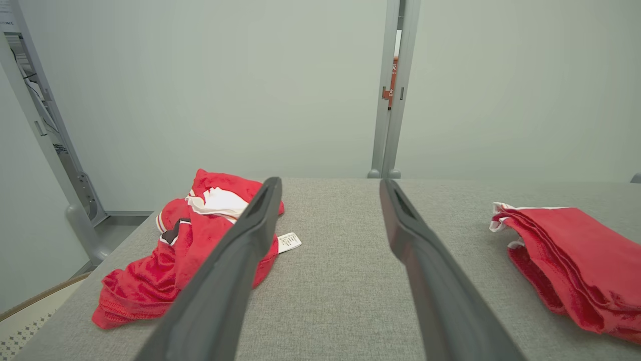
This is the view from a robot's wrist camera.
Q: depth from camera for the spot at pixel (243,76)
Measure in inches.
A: approximately 26.3 inches
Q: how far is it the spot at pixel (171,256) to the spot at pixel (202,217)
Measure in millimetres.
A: approximately 51 millimetres
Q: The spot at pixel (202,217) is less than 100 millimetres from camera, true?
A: no
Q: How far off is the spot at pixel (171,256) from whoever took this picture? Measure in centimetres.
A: approximately 24.8 centimetres
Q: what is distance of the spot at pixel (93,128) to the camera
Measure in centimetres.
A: approximately 72.4 centimetres
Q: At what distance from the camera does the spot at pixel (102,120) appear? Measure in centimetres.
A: approximately 71.4 centimetres
